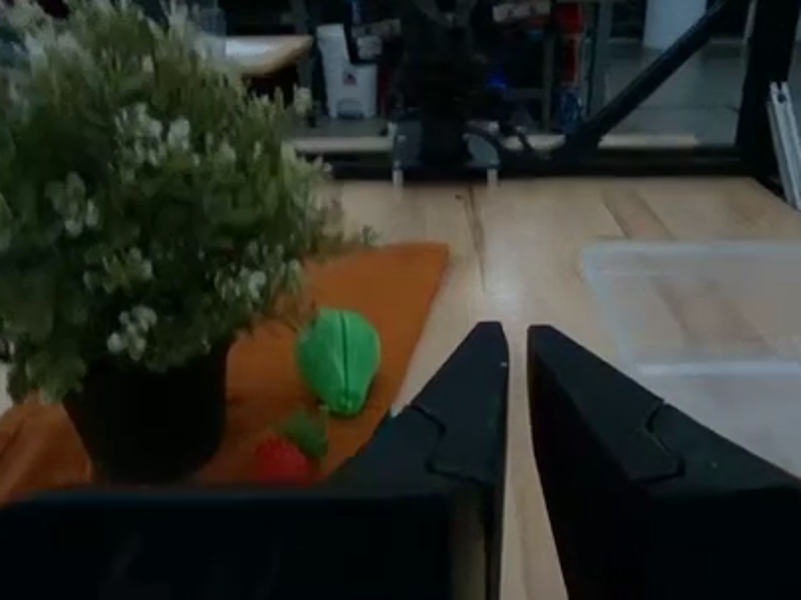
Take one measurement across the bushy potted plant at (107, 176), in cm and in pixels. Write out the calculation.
Real size ≈ 15.2 cm
Edge pixels: (13, 396), (180, 7)
Size in pixels = √((180 − 13)² + (396 − 7)²) = 423 px
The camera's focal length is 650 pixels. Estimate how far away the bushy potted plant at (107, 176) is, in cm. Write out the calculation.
Depth = focal length × real size / size in pixels = 650 × 15.2 / 423 = 23.4 cm
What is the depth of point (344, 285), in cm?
50.0
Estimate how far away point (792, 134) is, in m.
0.707
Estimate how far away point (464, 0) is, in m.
0.532
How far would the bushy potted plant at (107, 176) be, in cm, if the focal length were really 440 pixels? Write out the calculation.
Depth = focal length × real size / size in pixels = 440 × 15.2 / 423 = 15.8 cm
